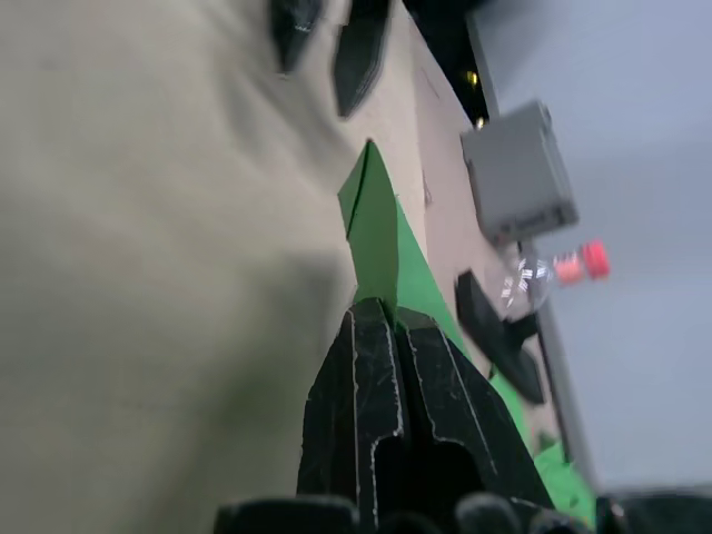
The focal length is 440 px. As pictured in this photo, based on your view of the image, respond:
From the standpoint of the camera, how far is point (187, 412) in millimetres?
118

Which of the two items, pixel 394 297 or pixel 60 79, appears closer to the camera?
pixel 394 297

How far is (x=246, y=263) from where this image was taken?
0.516 feet

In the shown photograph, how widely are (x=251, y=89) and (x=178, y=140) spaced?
0.212 ft

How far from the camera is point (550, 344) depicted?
608 millimetres

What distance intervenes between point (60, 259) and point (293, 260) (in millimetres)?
88

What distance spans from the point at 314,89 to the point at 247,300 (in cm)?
15.4

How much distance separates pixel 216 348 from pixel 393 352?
81 mm

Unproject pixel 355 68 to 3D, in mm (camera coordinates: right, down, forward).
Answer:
(-1, -89, 197)

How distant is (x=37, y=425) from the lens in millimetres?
93

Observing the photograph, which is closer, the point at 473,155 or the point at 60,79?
the point at 60,79

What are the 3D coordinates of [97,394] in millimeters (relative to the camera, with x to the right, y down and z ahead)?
(-63, 31, 104)

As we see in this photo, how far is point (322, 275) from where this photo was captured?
0.197 meters

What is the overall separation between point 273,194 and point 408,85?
1.088 feet

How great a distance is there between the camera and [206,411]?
12.4 cm

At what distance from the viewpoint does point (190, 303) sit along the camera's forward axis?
0.431 feet

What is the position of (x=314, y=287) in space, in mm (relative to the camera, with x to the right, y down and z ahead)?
(-18, 10, 189)

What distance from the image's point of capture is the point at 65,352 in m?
0.102

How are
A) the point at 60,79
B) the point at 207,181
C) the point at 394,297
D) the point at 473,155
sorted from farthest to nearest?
the point at 473,155 > the point at 207,181 > the point at 60,79 > the point at 394,297

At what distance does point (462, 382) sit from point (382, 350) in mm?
13

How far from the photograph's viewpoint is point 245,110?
19.6 cm

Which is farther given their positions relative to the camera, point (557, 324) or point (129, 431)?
point (557, 324)

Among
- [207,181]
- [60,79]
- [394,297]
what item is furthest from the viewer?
[207,181]
